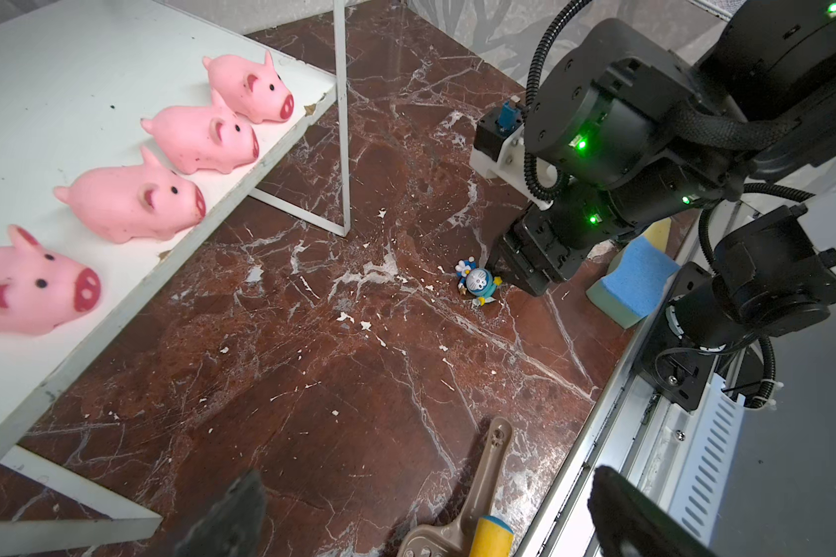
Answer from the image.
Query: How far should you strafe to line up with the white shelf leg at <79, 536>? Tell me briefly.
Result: 0.174 metres left, more or less.
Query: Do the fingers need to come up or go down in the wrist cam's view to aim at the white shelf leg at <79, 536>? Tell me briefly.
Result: Go down to aim at the white shelf leg at <79, 536>.
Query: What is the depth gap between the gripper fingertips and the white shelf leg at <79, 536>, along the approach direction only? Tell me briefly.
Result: Looks like 0.041 metres.
